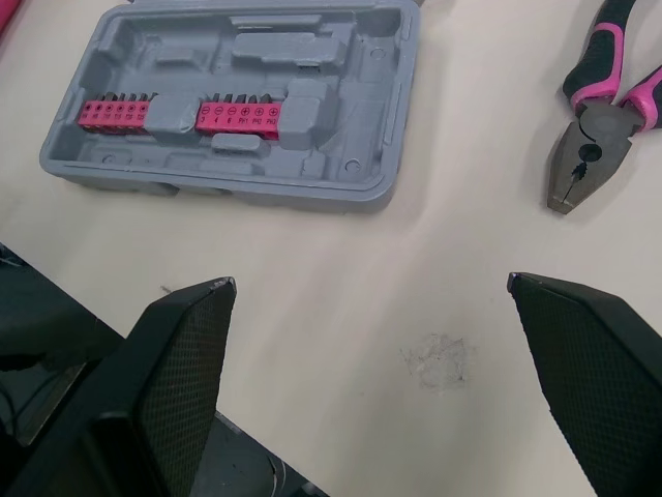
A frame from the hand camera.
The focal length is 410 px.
* **pixel (328, 62) depth from viewpoint (inches):** 8.4
* **pixel (284, 136) distance from lens (inches):** 8.0
* **depth of pixel (341, 409) (inches):** 6.9
* **distance camera to pixel (83, 93) (inches):** 9.4
* **pixel (362, 471) z-depth (inches):** 6.5
* **pixel (290, 52) depth value (inches):** 8.8
* **pixel (605, 395) camera depth (inches):** 2.6
* **pixel (362, 471)–pixel (83, 93) distance (inches):** 10.1
